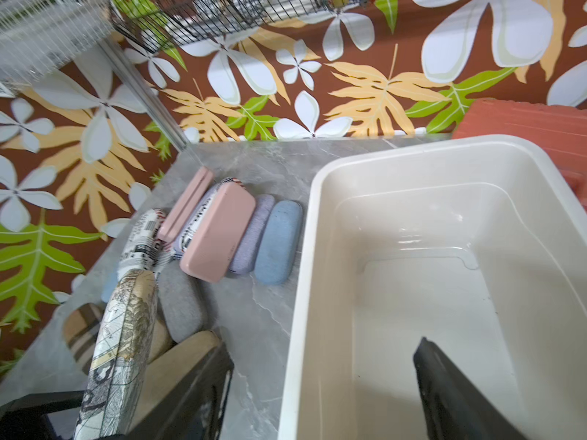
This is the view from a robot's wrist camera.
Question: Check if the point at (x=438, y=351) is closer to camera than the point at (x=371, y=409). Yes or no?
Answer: yes

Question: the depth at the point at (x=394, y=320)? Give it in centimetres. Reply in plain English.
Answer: About 32.8cm.

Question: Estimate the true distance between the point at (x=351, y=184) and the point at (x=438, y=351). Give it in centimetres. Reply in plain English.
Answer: About 23.0cm.

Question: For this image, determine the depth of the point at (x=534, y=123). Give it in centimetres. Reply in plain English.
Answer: 36.9cm.

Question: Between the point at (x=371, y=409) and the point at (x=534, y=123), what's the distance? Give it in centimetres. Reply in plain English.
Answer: 47.6cm

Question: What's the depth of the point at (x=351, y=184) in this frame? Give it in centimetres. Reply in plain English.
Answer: About 29.8cm.

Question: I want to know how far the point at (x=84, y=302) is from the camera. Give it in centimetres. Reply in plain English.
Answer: Looks like 56.9cm.

